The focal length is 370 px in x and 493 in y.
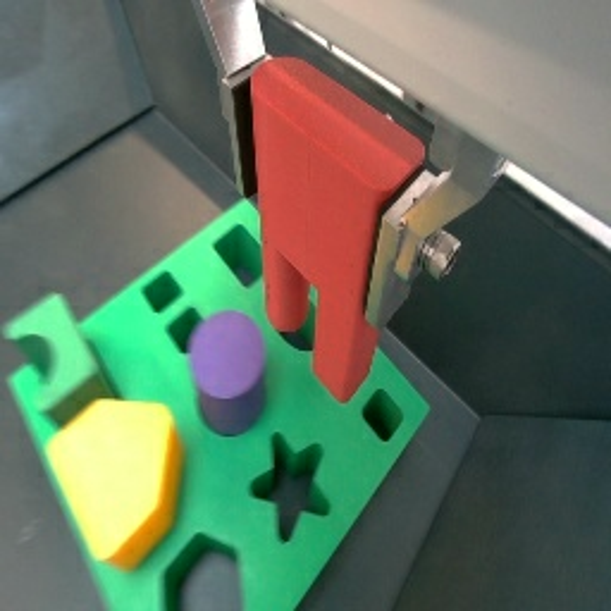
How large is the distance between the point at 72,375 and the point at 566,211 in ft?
1.104

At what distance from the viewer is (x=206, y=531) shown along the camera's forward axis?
243mm

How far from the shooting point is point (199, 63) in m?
0.430

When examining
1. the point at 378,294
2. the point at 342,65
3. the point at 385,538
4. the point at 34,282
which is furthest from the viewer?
the point at 34,282

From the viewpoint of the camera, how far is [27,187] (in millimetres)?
426

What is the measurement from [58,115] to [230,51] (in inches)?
16.36

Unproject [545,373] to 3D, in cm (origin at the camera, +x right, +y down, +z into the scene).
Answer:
(19.8, 4.1, 29.5)

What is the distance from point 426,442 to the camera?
33.2 centimetres

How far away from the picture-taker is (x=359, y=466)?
268mm

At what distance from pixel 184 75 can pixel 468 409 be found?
42.5 centimetres

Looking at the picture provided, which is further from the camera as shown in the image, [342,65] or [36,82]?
[36,82]

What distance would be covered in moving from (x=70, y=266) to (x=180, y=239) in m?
0.113

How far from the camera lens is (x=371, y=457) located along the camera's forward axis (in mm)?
272

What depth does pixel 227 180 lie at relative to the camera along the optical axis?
17.99 inches

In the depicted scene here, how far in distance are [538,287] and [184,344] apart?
0.292 metres

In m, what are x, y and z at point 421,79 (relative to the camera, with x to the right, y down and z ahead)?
(0.025, -0.034, 0.075)

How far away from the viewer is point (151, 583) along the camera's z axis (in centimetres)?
22.7

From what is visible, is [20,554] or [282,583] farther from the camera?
[20,554]

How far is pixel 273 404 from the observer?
0.284m

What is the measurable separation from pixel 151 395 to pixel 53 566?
11.6cm

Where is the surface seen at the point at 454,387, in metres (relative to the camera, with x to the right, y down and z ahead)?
(0.149, 0.059, 0.353)

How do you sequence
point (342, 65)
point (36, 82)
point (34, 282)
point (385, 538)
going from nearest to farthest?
point (385, 538), point (342, 65), point (34, 282), point (36, 82)

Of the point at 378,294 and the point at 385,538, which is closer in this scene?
the point at 378,294
